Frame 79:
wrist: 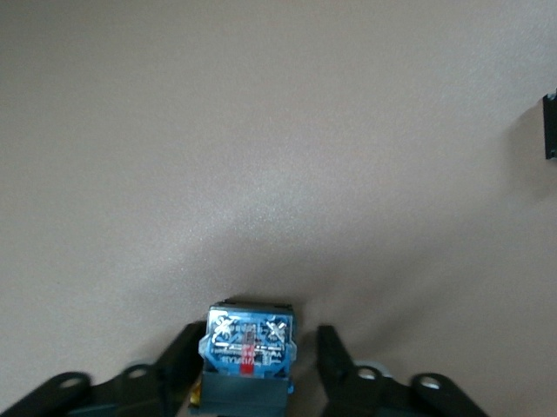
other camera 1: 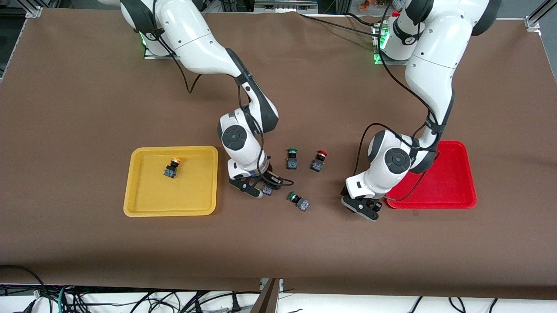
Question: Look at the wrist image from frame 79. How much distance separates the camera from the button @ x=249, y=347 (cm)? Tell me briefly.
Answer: Somewhere near 13.1 cm.

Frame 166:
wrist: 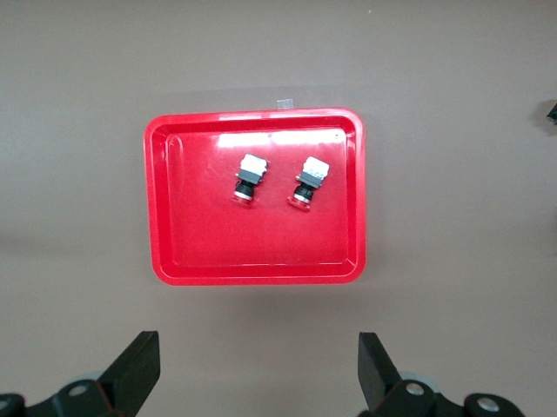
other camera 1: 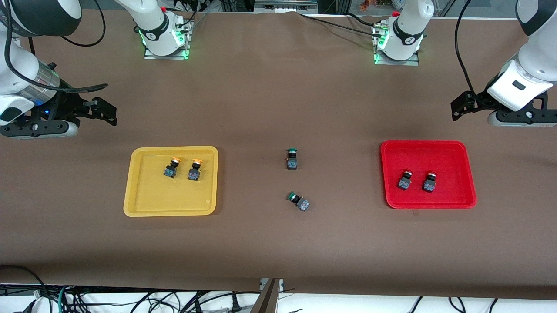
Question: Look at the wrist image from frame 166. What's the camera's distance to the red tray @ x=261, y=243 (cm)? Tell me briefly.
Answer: That's 54.1 cm.

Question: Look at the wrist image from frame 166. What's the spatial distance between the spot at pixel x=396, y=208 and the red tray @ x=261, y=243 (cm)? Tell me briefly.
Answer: They're about 21.9 cm apart.

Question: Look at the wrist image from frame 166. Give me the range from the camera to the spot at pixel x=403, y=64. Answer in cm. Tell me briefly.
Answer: That's 50.2 cm.

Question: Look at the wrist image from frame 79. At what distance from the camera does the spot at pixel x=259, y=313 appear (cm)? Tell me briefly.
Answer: It's about 13.4 cm away.

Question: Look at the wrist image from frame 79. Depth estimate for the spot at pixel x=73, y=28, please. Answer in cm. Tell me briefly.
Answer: Somewhere near 17.2 cm.

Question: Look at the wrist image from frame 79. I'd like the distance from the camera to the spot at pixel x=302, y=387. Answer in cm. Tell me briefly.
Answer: Roughly 15.0 cm.

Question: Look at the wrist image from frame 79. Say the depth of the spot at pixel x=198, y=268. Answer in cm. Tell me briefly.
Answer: The camera is 15.5 cm from the spot at pixel x=198, y=268.

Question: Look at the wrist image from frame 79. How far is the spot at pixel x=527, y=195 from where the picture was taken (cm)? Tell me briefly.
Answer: Looks like 15.9 cm.

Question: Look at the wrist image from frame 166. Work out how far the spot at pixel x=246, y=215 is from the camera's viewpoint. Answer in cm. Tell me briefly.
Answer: Close to 53.8 cm.

